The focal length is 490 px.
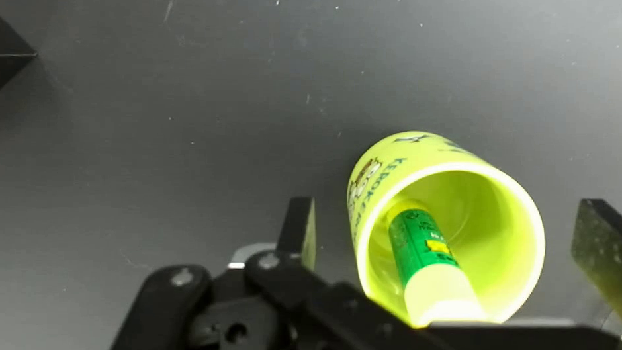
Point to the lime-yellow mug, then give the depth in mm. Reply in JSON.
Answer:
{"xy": [489, 222], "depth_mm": 262}

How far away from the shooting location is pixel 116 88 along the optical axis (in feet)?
0.967

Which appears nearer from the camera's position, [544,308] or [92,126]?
[92,126]

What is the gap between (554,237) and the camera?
1.035 feet

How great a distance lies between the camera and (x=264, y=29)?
0.284m

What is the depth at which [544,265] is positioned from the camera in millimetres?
321

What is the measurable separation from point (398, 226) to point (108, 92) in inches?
7.32

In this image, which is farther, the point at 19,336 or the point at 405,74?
the point at 19,336

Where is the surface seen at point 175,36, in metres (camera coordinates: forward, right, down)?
(0.286, -0.078, -0.080)

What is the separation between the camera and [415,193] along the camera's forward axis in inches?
11.72

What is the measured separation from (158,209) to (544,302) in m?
0.267

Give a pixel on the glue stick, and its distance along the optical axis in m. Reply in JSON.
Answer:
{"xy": [425, 249], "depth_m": 0.233}

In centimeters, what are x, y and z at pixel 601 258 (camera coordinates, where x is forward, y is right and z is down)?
(13.7, 8.6, 2.5)

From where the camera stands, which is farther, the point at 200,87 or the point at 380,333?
the point at 200,87

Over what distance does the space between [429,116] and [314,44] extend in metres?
0.083

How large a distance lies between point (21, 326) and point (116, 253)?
8.1cm

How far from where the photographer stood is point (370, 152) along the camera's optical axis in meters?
0.288

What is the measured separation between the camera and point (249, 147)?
302 mm

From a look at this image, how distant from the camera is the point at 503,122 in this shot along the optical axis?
296 mm
